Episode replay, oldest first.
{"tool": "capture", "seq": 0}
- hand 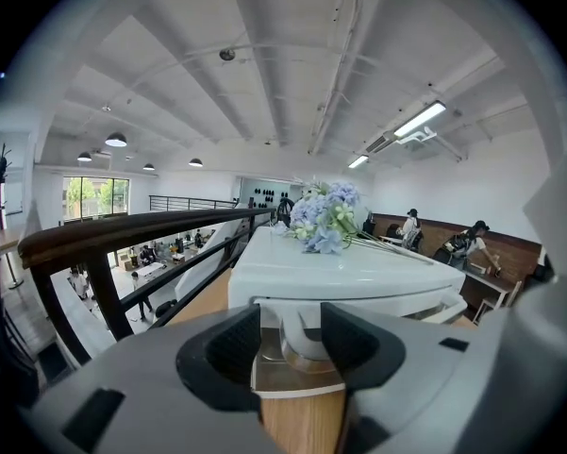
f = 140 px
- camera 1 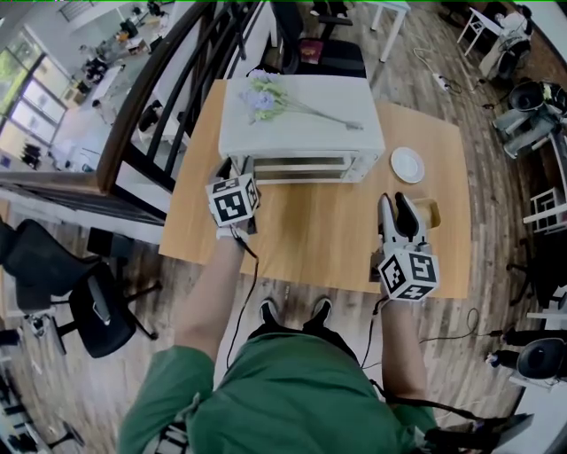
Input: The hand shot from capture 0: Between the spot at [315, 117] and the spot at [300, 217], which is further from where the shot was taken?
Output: spot at [315, 117]
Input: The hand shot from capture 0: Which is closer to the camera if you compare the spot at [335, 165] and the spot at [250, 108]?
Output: spot at [250, 108]
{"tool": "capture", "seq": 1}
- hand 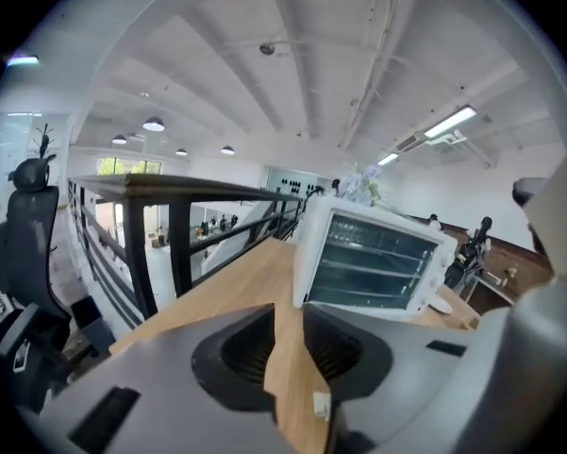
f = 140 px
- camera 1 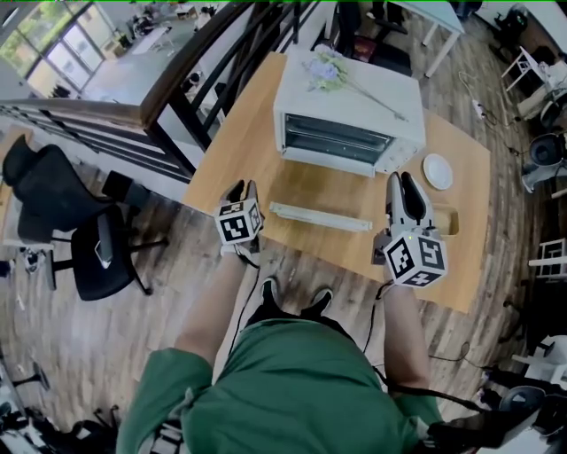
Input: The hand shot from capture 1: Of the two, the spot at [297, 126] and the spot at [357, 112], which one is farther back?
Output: spot at [297, 126]
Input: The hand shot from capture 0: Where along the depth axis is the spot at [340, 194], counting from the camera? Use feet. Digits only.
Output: 0.5
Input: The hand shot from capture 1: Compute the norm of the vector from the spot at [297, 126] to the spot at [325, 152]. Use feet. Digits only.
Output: 5.1
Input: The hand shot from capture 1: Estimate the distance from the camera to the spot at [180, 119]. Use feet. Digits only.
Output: 14.2
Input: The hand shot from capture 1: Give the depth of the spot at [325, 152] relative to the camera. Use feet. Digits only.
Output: 18.1
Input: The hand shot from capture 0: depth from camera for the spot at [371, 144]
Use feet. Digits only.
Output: 9.2
